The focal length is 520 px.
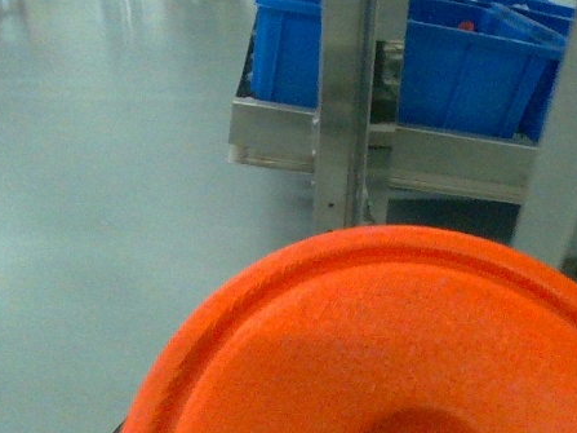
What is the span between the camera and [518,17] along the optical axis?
94.8 cm

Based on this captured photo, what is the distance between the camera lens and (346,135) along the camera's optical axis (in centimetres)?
74.9

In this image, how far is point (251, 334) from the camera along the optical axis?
0.274 ft

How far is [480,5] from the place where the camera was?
1.09m

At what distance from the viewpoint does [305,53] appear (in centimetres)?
79.6

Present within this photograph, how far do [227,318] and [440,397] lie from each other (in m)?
0.04

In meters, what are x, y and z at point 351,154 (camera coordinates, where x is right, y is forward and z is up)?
(0.093, 0.768, 0.092)

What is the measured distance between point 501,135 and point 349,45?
35.1 cm

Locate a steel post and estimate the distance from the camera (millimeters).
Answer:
(345,54), 691 millimeters

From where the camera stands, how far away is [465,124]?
0.86 metres

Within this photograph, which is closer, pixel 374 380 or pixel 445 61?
pixel 374 380

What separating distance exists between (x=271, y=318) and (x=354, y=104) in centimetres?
67.2

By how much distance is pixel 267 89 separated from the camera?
83.4 centimetres

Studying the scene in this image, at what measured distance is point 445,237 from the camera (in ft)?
0.27

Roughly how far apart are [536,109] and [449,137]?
175 mm

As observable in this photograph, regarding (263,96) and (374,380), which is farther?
(263,96)

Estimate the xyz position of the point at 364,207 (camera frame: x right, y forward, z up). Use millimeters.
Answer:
(111, 765, 14)

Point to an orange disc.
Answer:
[421, 381]
